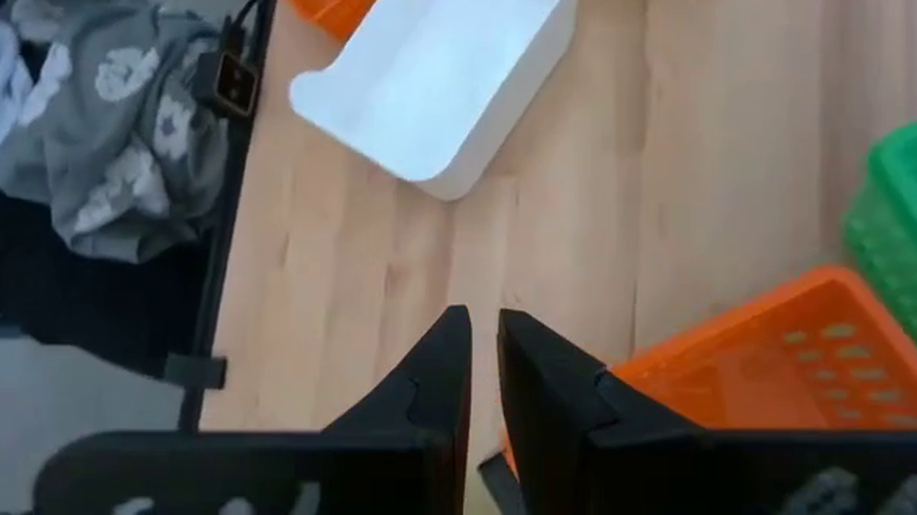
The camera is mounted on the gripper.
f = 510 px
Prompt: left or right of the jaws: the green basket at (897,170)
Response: Right.

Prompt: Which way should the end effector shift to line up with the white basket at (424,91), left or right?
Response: Left.

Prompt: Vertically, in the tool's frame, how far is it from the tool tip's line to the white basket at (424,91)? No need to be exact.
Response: Up by 22 mm.

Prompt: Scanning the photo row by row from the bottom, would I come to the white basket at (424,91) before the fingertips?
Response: No.

